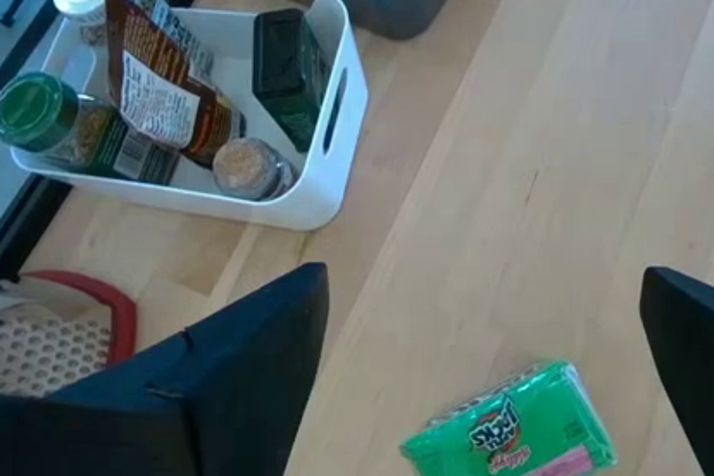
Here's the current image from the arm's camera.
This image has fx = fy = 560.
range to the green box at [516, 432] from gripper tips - 0.118 metres
